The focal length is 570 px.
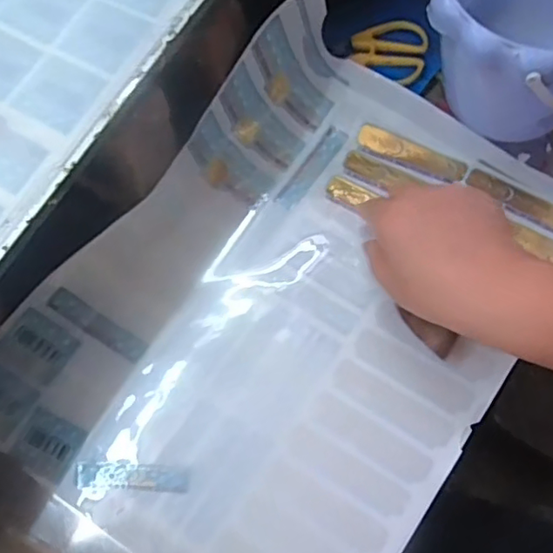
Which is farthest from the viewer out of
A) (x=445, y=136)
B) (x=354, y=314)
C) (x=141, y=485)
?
(x=445, y=136)

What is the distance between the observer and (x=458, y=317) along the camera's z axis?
1.121 ft

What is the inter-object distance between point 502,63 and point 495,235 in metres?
0.12

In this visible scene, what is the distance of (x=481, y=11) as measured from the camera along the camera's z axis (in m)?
0.51

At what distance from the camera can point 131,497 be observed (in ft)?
1.29

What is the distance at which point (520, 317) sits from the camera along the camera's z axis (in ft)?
1.04

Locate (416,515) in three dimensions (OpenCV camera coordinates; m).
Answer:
(0.097, 0.165, 0.369)

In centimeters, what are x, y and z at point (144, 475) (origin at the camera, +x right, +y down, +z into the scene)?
(-9.5, 14.3, 39.9)

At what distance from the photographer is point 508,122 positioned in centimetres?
45.6

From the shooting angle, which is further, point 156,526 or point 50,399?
point 50,399

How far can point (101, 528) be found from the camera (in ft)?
1.26

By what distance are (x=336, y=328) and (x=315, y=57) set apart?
22.8 cm

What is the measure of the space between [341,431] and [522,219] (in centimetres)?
22.2

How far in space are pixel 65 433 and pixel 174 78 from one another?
25.8cm

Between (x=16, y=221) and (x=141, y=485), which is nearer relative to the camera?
(x=16, y=221)

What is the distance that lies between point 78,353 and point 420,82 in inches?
14.16

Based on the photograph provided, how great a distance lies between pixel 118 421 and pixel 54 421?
49 mm

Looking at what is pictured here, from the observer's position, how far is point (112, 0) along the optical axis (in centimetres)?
41.0

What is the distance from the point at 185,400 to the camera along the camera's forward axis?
0.42 meters

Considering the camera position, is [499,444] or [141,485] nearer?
[141,485]

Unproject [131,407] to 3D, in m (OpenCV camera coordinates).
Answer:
(-0.108, 0.099, 0.424)

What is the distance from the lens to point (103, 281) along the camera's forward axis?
17.59 inches

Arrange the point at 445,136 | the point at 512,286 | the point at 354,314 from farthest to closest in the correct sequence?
the point at 445,136
the point at 354,314
the point at 512,286
